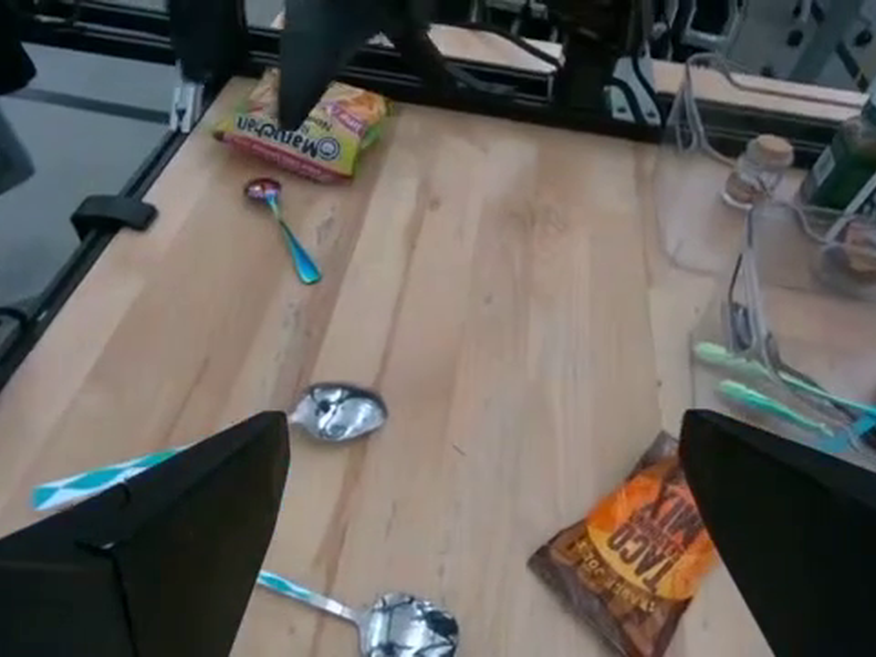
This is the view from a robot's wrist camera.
1. Estimate how far from the lens the orange-brown snack pack is.
Around 0.320 m.
2. In order to align with the orange-brown snack pack, should the arm translate left or right?
It's right for the orange-brown snack pack.
3. Please tell me if, in the camera image, the end effector must shift up or down to be aimed at the orange-brown snack pack.
Direction: down.
